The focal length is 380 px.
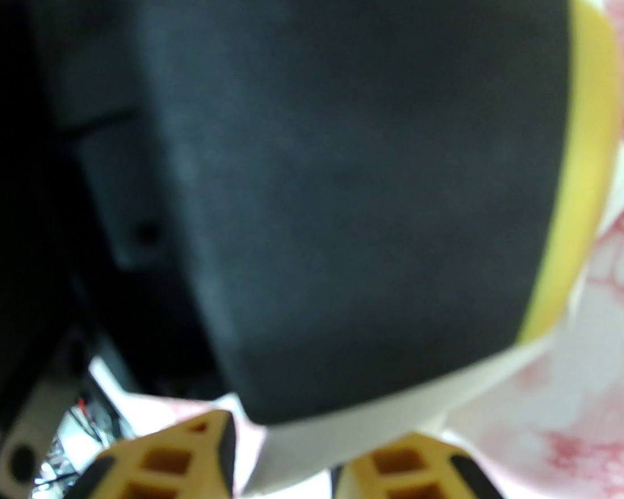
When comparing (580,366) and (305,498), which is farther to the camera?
(305,498)

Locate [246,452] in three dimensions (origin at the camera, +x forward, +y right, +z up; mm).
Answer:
(159, -29, -97)

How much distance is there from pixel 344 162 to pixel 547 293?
2.5 cm

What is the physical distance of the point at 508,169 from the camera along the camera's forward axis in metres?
0.026

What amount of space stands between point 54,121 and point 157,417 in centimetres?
23.9

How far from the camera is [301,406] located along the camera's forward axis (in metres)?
0.038

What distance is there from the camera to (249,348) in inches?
1.33

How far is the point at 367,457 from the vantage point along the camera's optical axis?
6.6cm

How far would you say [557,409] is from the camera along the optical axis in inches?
2.93

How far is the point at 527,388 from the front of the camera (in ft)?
0.262

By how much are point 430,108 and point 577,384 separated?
3.43 inches

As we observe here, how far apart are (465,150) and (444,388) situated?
26 mm

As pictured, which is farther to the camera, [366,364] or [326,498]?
[326,498]

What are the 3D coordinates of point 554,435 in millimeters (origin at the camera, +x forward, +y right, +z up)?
(75, 67, -50)

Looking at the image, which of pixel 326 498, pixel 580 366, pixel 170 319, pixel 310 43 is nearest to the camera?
pixel 310 43

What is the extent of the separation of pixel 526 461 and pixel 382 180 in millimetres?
103

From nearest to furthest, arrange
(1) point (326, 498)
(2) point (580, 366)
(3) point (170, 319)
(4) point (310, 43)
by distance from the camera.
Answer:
1. (4) point (310, 43)
2. (3) point (170, 319)
3. (2) point (580, 366)
4. (1) point (326, 498)

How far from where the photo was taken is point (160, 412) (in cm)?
21.4

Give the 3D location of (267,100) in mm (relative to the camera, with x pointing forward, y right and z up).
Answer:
(23, -3, 10)

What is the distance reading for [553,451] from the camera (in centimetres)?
7.5

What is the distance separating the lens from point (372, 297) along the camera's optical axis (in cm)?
3.1

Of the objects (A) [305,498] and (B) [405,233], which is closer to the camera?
(B) [405,233]

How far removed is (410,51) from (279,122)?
0.033 ft
